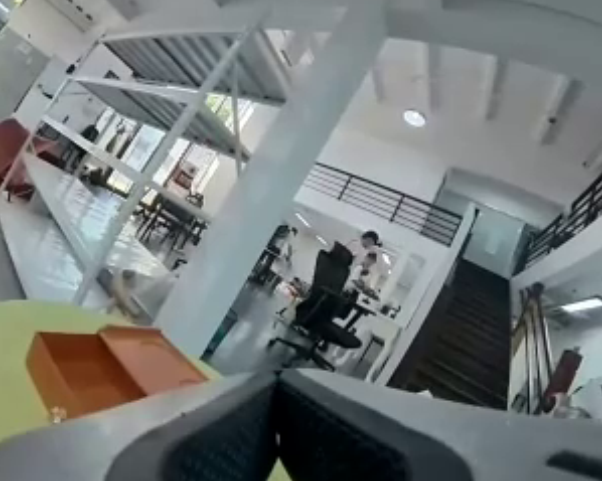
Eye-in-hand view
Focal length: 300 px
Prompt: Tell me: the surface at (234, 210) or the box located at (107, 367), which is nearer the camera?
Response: box located at (107, 367)

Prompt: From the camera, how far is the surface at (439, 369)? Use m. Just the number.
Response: 3.23

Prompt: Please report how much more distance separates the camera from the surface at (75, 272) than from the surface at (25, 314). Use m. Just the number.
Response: 1.47

